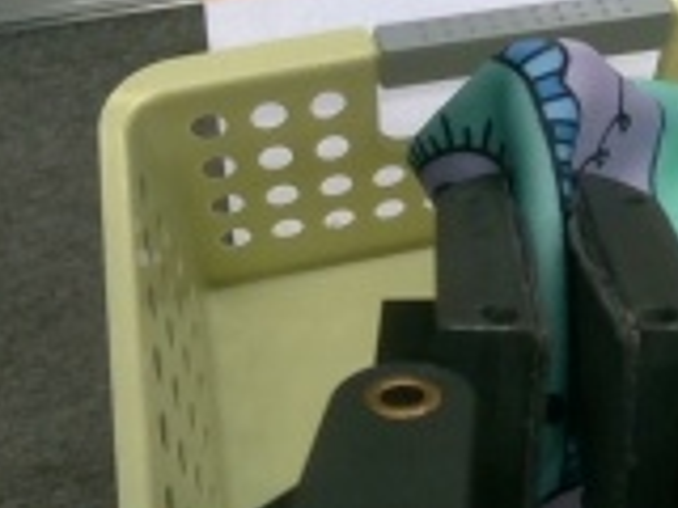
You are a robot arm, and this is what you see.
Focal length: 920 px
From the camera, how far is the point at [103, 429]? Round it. Roughly 0.93 m.
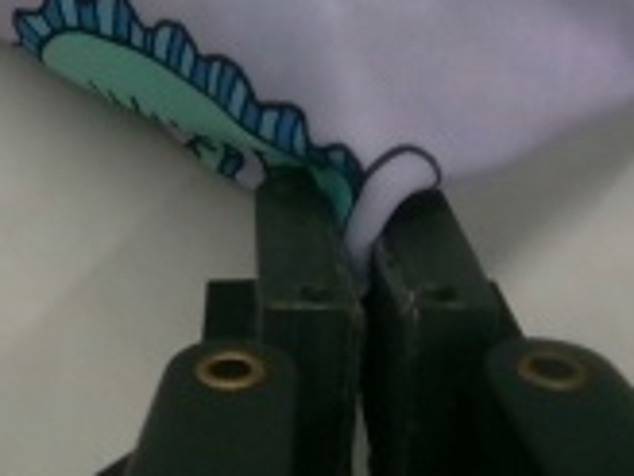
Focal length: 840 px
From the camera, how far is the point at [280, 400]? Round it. Roughly 0.06 m.
